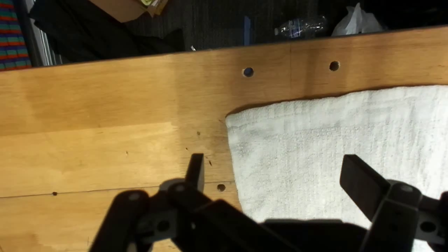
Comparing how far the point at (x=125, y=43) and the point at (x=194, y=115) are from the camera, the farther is the point at (x=125, y=43).
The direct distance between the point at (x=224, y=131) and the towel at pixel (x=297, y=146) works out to seventy-nine millimetres.
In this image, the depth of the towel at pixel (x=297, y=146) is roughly two hundred seventy millimetres.
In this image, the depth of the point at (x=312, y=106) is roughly two hundred fifty-three millimetres.
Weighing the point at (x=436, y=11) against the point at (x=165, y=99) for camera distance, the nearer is the point at (x=165, y=99).
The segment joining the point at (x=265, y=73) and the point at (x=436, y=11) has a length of seven hundred thirty millimetres.
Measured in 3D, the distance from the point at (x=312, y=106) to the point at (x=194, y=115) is one hundred nineteen millimetres.
